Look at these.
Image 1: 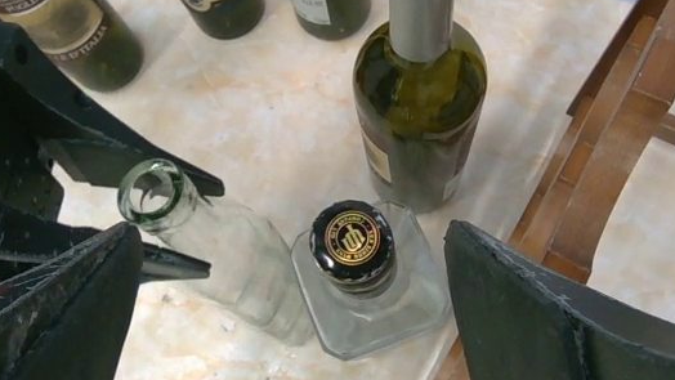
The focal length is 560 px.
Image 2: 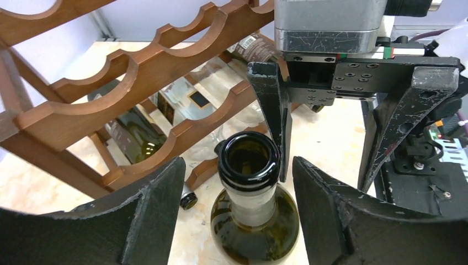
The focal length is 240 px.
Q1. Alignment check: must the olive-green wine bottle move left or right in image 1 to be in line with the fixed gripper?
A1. left

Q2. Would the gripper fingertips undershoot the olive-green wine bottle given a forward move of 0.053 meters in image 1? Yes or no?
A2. yes

